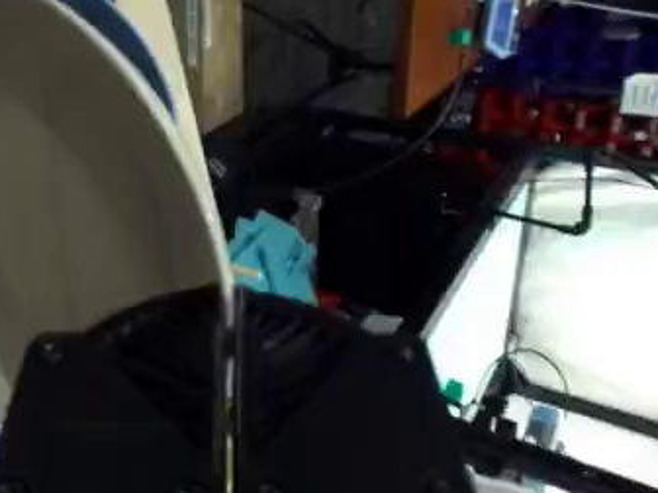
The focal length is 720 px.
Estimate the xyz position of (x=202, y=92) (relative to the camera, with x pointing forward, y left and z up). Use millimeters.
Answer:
(2177, 390, 476)

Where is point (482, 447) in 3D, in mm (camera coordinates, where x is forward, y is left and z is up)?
(1436, -288, -385)

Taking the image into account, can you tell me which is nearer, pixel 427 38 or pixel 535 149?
pixel 427 38

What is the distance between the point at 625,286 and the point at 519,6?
1132 millimetres

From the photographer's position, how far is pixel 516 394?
3144mm

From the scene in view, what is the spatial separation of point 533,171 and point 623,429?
111.7 centimetres

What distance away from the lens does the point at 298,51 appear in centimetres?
287.5

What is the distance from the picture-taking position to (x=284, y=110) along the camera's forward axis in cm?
268.6

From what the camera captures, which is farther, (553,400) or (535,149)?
(553,400)

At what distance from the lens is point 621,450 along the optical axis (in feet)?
9.662

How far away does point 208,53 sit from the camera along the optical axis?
2.144 metres

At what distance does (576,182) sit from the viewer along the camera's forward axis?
2.668 metres

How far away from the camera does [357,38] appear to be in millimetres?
3366

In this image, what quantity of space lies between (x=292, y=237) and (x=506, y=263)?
0.759 metres

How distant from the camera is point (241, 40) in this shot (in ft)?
7.606

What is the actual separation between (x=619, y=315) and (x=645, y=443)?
0.523 m

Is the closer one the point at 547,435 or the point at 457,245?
the point at 547,435

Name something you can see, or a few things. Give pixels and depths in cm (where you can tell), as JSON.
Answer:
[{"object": "round grey-white plate", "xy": [26, 194]}, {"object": "blue plate", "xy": [114, 18], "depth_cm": 33.4}]
